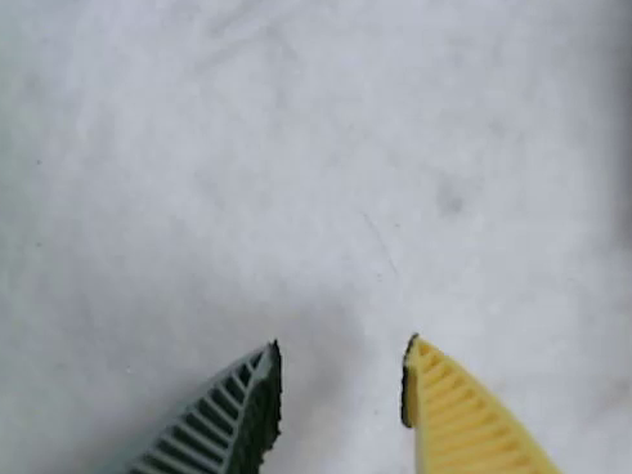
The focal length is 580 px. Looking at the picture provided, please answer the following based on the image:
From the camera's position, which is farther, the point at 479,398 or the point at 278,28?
the point at 278,28

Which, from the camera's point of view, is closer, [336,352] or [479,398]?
[479,398]

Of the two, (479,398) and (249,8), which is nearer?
(479,398)

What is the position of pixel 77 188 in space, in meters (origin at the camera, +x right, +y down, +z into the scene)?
(-0.063, -0.013, 0.156)

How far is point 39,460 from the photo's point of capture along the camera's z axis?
14.4 centimetres

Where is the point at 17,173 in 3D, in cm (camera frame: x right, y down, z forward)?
(-7.9, -1.7, 15.6)

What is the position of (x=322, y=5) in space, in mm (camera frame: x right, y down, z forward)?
(2, -64, 165)

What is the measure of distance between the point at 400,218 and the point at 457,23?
0.058 meters

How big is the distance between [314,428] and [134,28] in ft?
0.388

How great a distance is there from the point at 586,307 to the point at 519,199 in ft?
0.109

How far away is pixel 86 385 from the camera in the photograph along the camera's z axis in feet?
0.482

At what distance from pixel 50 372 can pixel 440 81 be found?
128 millimetres

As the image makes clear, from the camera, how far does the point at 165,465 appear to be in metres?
0.092

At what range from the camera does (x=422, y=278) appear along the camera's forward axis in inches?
6.02

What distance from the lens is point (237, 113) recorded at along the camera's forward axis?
0.160 meters

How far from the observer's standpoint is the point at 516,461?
0.090 meters

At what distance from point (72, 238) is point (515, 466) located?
12.0cm

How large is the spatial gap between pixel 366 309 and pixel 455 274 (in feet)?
0.084

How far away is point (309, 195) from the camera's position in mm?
156

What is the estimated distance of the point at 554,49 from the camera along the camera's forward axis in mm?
164

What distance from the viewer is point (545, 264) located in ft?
0.506
